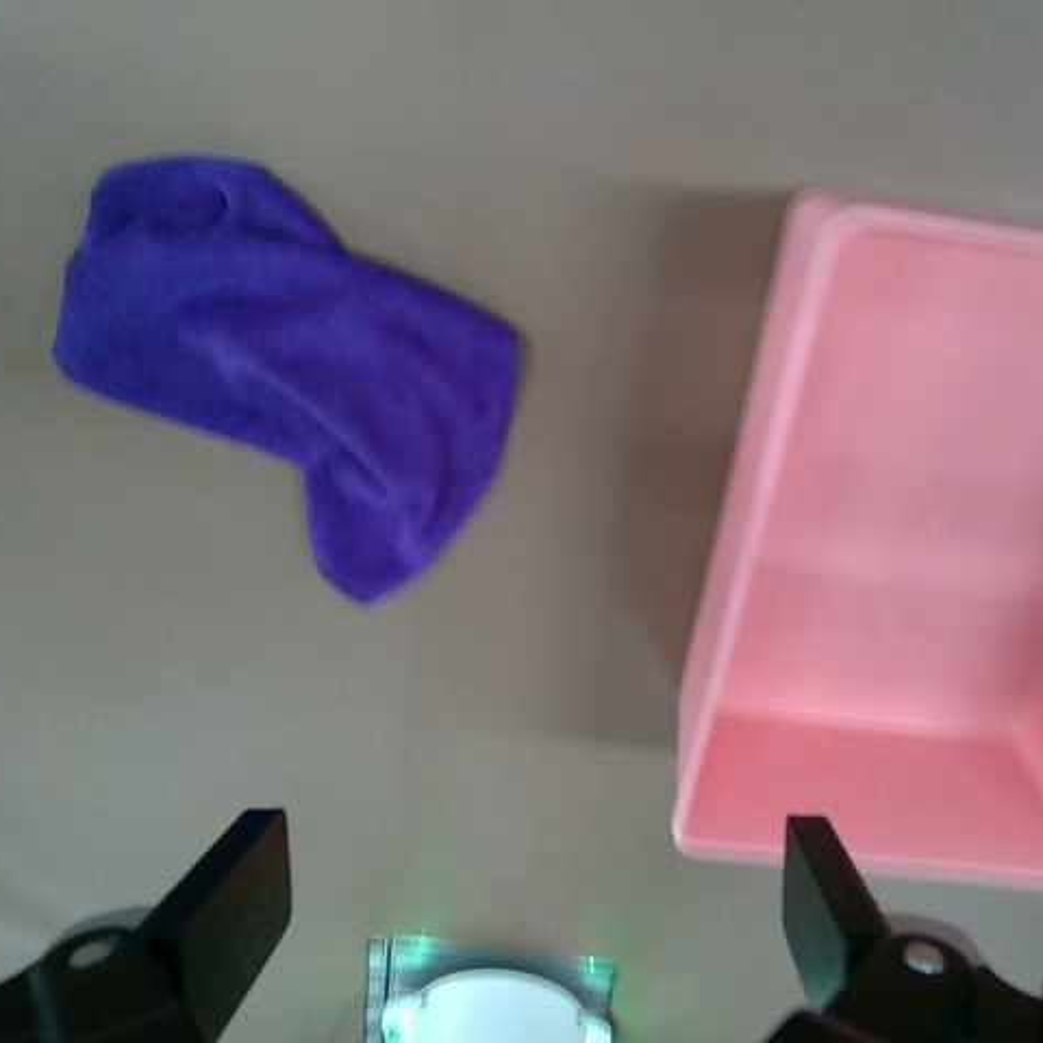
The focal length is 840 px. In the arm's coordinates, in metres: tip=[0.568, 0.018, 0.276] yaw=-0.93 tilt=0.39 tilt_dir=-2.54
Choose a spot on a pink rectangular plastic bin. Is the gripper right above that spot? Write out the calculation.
Pink rectangular plastic bin: pixel (998, 592)
Going straight down, the gripper lands at: (580, 369)
Gap right in the picture ≈ 0.228 m
Gap up in the picture ≈ -0.125 m
Picture right, in the arm's axes = (cos(yaw), sin(yaw)) = (cos(-0.93), sin(-0.93)) = (0.598, -0.802)
Picture up, in the arm's axes = (-sin(yaw), cos(yaw)) = (0.802, 0.598)
Move = gap right · picture right + gap up · picture up = 0.228 · (0.598, -0.802) + (-0.125) · (0.802, 0.598) = (0.036, -0.258) m
New position = tip + move = (0.568, 0.018) + (0.036, -0.258) = (0.604, -0.240) m
Length of the move = √(0.036² + (-0.258)²) = 0.260 m
Lined up (within 0.02 m)? 0.260 ≥ 0.02, so no
